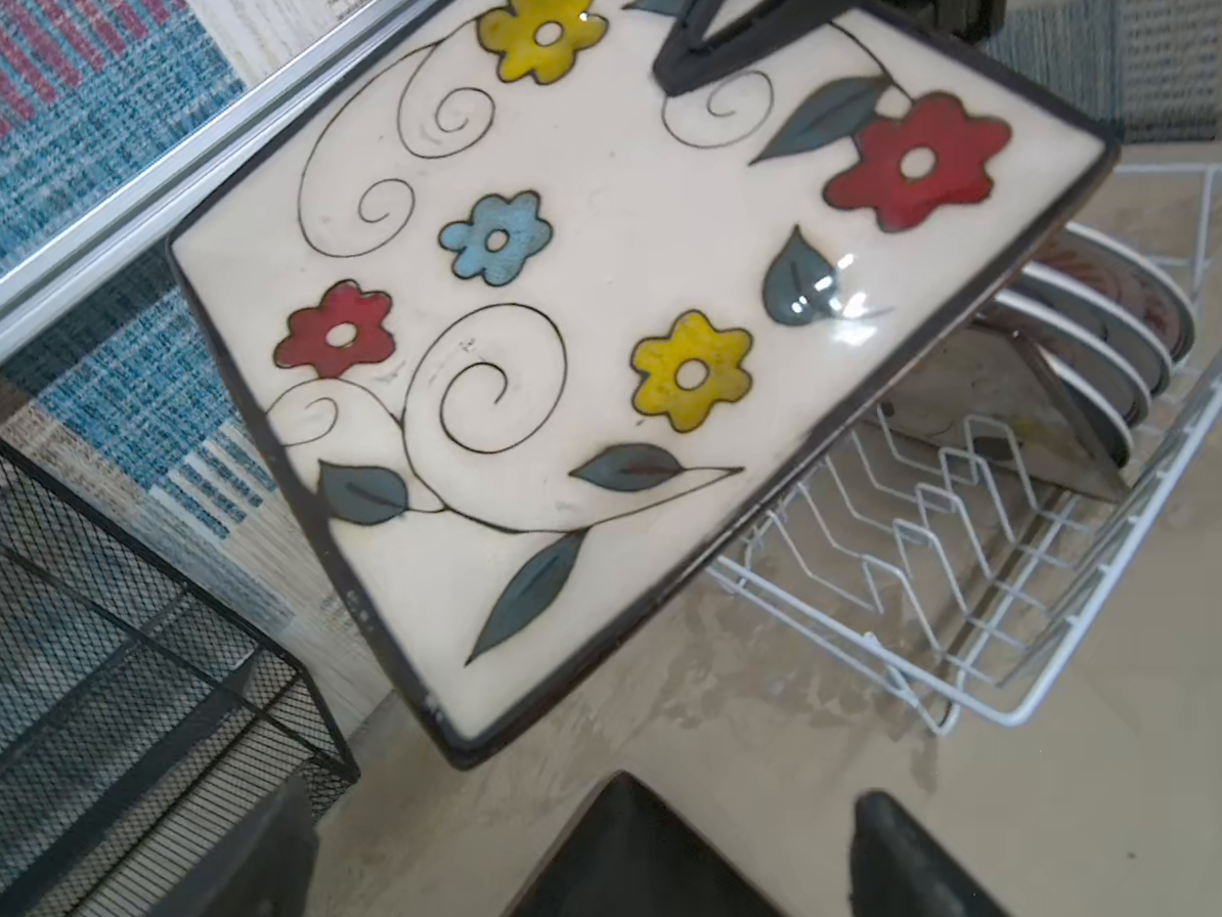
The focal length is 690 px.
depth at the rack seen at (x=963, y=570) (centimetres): 42
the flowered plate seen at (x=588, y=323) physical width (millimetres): 211
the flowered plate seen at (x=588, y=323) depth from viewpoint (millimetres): 189
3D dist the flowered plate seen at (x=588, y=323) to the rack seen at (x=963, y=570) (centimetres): 34
